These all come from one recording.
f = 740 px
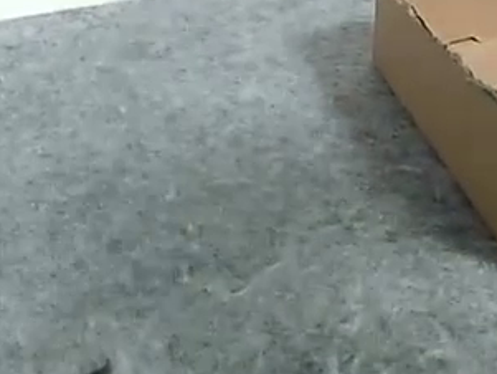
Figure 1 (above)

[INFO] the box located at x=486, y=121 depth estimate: 27.5cm
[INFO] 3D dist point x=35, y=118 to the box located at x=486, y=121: 20.3cm
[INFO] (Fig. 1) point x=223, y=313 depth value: 26.1cm
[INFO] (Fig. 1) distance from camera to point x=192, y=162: 32.6cm
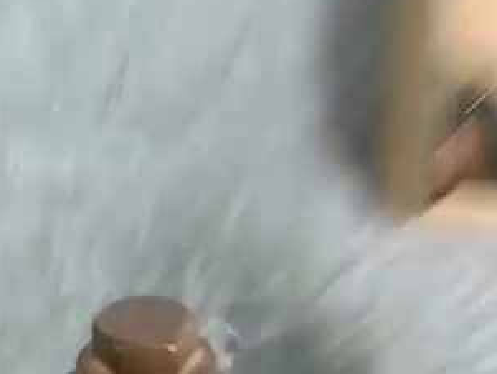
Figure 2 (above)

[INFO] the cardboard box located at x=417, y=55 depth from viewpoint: 29.3cm
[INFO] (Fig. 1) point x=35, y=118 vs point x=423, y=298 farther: point x=35, y=118
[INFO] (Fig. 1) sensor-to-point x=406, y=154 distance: 32.3cm
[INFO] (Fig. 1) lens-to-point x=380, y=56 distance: 36.0cm
